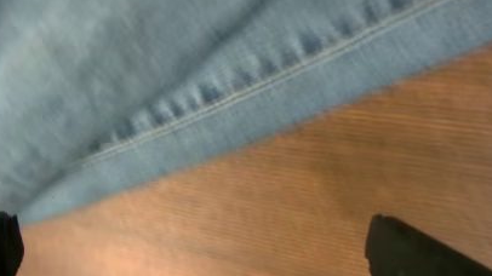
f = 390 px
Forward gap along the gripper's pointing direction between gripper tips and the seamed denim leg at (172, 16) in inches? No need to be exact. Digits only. 3
